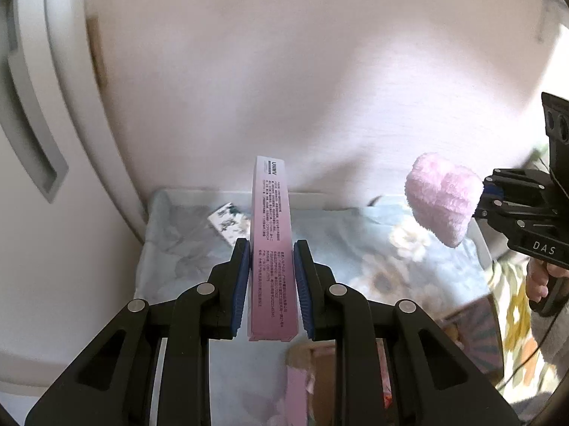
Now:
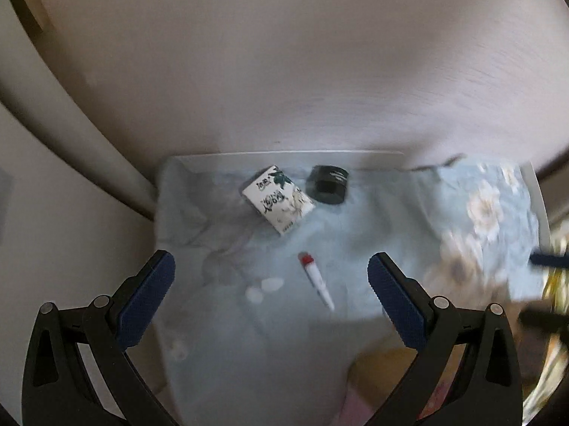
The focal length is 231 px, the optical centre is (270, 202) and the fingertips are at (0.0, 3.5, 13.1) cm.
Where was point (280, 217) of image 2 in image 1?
[231, 235]
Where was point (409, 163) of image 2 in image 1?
[333, 205]
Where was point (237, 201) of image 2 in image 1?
[203, 225]
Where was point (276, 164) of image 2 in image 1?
[232, 201]
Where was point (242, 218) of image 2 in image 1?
[206, 237]
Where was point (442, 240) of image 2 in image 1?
[364, 260]
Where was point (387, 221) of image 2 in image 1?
[312, 245]
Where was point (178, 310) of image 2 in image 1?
[155, 294]
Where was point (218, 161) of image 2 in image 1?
[192, 197]
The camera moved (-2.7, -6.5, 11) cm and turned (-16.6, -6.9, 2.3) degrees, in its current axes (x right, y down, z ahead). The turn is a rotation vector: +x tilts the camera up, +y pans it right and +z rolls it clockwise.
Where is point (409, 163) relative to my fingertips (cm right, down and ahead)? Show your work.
In image 1: (333, 205)
Lens distortion: too large to triangulate
Depth ~ 28.2 cm
Right of the camera ~ 19.7 cm
Down from the camera ~ -5.6 cm
From the fingertips = (right, down, depth) - fingertips = (19.7, -5.6, 28.2) - (0.0, 3.5, 13.1) = (19.7, -9.1, 15.1) cm
Is that point where the fingertips would close? no
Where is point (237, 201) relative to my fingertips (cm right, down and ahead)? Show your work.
In image 1: (203, 225)
Lens distortion: small
Corrected for the turn = (203, 225) rotated by (16.6, 6.9, -2.3) degrees = (231, 160)
Disparity in y = 160 - 201 = -41 px
Pixels from centre = 160 - 202 = -42 px
Depth = (focal length * move down - pixels from centre * move ahead) / disparity = (231 * (-6.5) - (-42) * 11) / (-41) = (-1501.5 - (-462)) / (-41) = -1039.5 / (-41) = 25.4 cm
Right of the camera = (x - centre x) * depth / focal length = (237 - 270) * 25.4 / 231 = -3.6 cm
Down from the camera = (y - centre y) * depth / focal length = (201 - 202) * 25.4 / 231 = -0.1 cm
From the fingertips = (right, down, depth) - fingertips = (-3.6, -0.1, 25.4) - (0.0, 3.5, 13.1) = (-3.6, -3.6, 12.3) cm
Is that point where the fingertips would close? no
